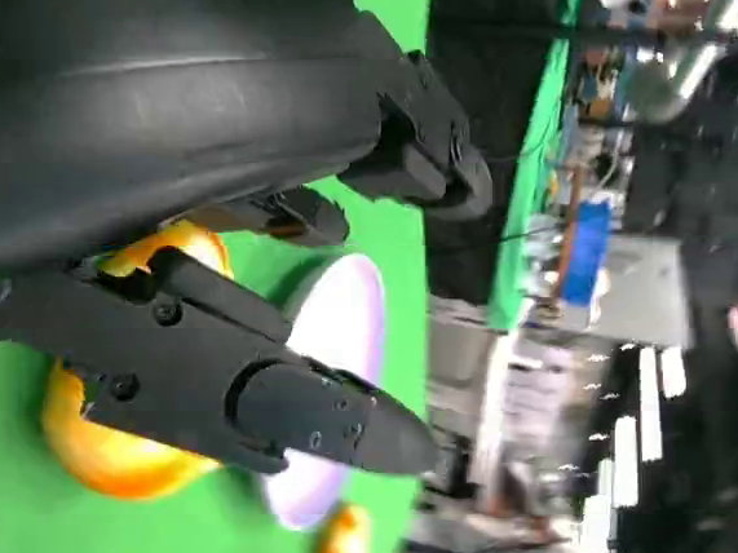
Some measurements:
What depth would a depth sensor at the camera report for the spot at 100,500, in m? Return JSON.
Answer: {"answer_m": 0.208}
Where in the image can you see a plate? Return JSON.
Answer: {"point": [341, 315]}
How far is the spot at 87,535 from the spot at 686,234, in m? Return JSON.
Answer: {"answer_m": 2.513}
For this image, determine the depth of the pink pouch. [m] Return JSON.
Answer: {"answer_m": null}
